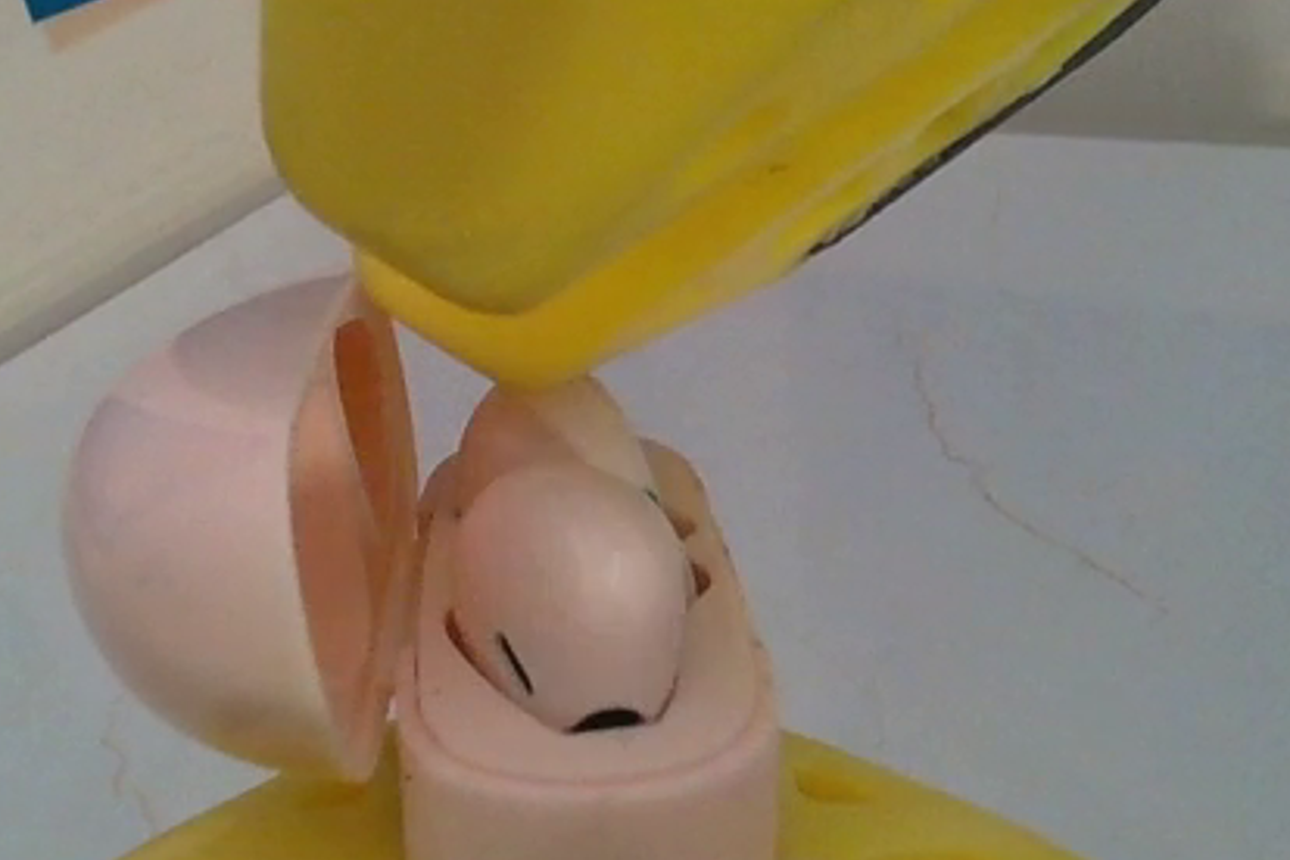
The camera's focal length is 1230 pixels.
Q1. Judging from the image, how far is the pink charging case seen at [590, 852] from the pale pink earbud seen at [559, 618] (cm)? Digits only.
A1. 1.1

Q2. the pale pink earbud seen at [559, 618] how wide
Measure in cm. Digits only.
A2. 1.2

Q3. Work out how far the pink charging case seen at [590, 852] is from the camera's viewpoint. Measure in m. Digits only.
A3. 0.056

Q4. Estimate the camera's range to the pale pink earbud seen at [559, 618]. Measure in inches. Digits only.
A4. 2.3

